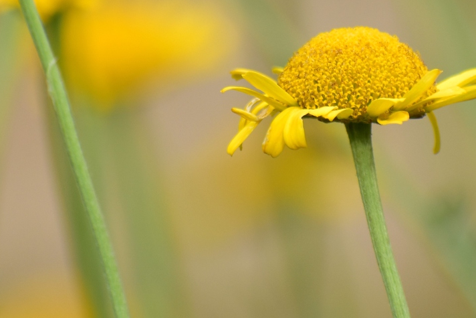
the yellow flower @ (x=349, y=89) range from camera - 17 cm.
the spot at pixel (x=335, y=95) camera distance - 17 cm.
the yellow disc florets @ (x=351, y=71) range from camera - 17 cm.
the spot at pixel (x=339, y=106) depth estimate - 17 cm.
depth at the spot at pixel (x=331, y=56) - 17 cm.
